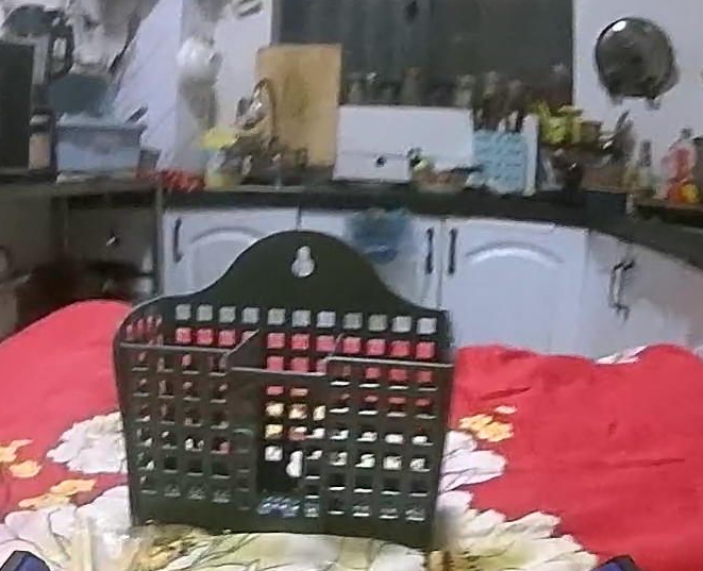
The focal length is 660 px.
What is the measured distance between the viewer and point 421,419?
317 mm

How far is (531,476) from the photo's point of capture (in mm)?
406

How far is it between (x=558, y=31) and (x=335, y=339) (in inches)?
89.41

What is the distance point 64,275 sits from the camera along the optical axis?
1.78 meters

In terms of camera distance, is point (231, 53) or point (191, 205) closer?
point (191, 205)

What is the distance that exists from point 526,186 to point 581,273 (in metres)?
0.60

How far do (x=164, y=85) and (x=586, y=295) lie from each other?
1557 millimetres

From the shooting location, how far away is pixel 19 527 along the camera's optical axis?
12.17 inches

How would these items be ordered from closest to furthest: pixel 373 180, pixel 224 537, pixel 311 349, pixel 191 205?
pixel 224 537
pixel 311 349
pixel 191 205
pixel 373 180

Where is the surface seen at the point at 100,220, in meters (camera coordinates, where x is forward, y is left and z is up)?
(1.966, 0.790, 0.222)

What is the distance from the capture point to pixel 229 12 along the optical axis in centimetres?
239.2

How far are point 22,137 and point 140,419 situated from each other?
101.5cm

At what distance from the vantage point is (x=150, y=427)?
0.33 metres

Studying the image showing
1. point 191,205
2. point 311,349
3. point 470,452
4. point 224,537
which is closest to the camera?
point 224,537

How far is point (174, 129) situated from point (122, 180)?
565 millimetres

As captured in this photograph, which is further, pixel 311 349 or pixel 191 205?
pixel 191 205

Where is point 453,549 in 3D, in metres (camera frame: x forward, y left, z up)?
(0.325, -0.056, -0.139)

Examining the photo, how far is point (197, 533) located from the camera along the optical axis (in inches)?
12.64

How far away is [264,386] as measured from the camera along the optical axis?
1.064ft

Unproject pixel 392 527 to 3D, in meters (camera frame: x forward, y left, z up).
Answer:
(0.326, -0.023, -0.127)

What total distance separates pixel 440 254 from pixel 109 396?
4.514ft

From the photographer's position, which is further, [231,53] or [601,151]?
[231,53]

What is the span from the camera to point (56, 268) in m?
1.83
